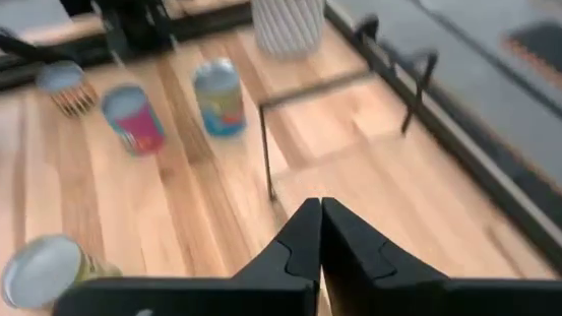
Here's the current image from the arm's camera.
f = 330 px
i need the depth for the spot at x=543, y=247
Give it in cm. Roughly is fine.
around 40 centimetres
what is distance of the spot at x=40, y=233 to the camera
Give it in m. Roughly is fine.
around 0.44 metres
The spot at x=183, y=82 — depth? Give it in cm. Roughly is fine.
around 60 centimetres
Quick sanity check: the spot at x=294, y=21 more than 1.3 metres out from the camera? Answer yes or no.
no
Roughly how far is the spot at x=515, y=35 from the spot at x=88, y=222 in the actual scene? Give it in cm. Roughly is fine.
around 250 centimetres
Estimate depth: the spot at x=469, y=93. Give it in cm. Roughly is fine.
around 174 centimetres
